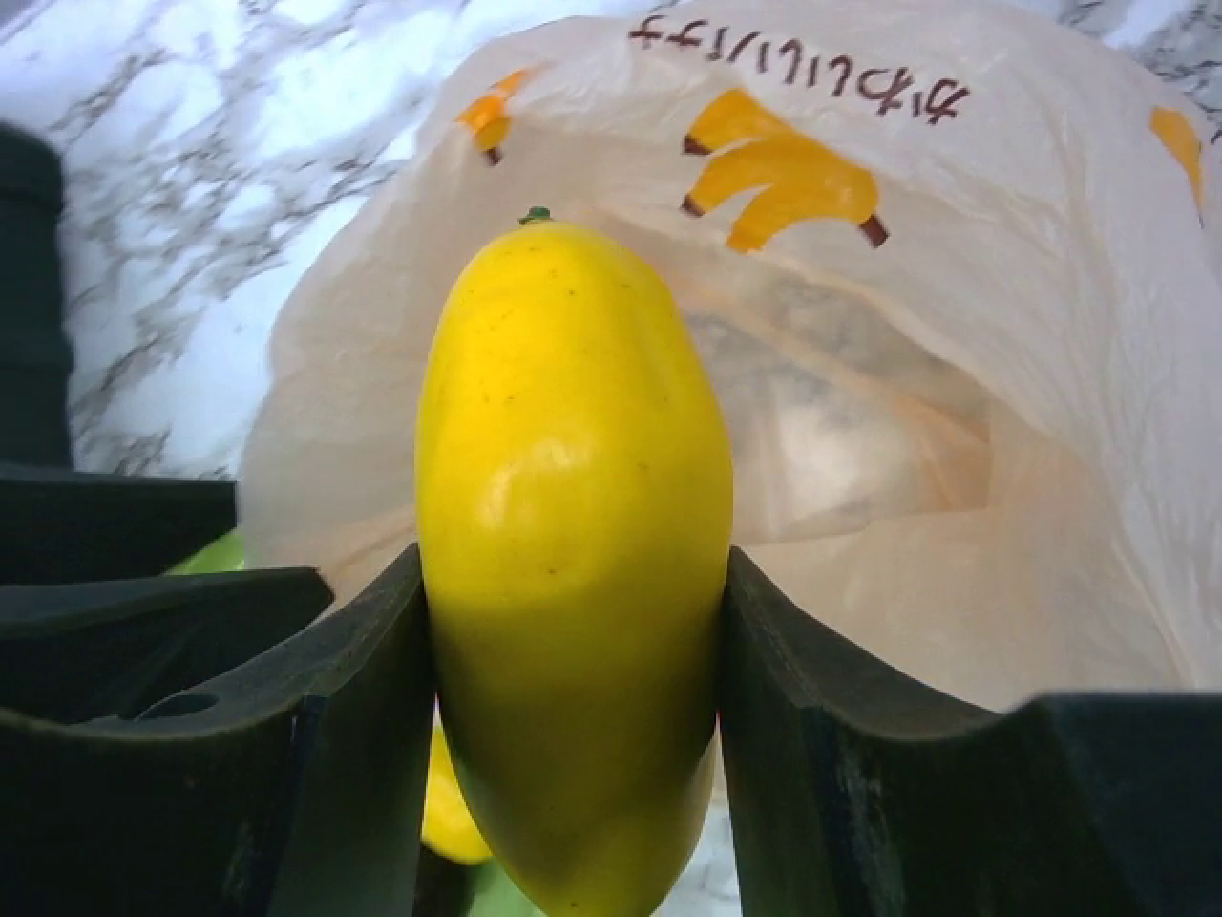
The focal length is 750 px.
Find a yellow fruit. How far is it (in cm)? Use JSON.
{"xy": [573, 554], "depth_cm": 10.3}
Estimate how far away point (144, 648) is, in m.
0.172
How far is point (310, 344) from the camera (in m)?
0.211
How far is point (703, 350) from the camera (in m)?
0.325
